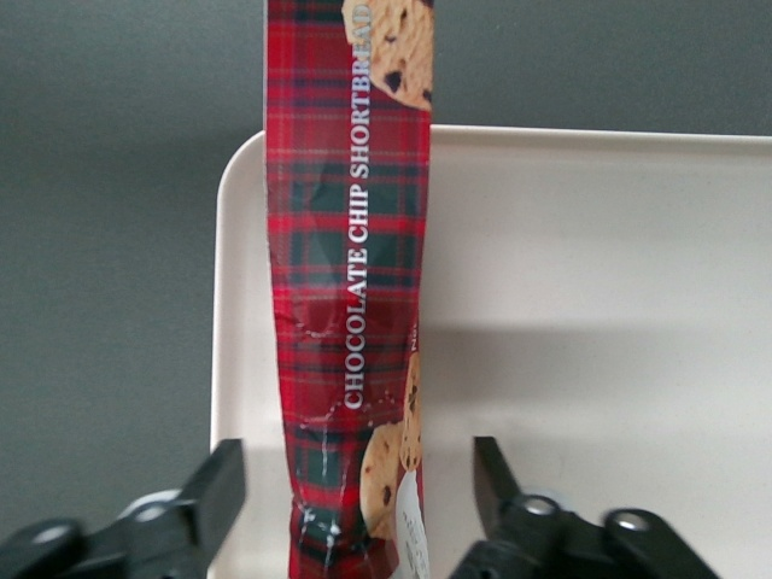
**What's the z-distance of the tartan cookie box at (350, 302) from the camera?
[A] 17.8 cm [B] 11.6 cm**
B

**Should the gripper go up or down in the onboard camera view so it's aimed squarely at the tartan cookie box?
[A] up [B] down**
A

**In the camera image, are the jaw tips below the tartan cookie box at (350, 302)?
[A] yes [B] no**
A

